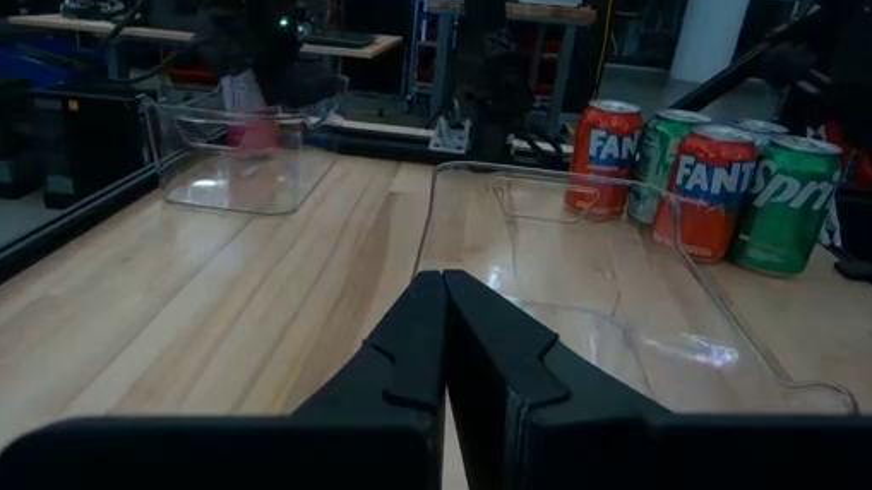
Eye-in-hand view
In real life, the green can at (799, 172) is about 0.124 m long.
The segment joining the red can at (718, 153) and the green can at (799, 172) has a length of 0.066 m.
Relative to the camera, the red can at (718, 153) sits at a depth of 0.489 m.
